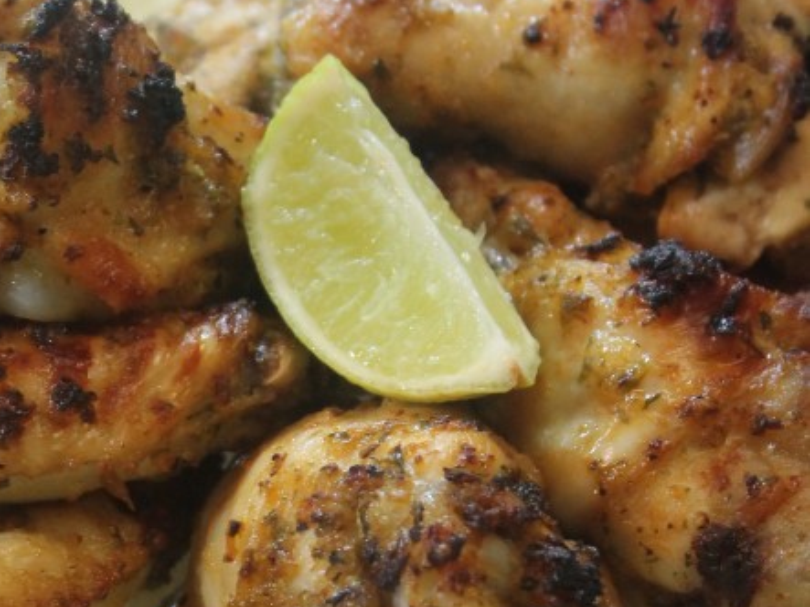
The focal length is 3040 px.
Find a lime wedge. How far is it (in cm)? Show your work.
Position in the image: (373, 253)
Edges: (277, 110), (476, 395)
Size in pixels = sqrt((476 - 277)^2 + (395 - 110)^2) = 348 px
Real size ≈ 4.3 cm
Depth = focal length * real size / size in pixels = 3040 * 4.3 / 348 = 37.6 cm
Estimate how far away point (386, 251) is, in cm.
38.1
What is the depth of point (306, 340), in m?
0.376
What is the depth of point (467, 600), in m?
0.341
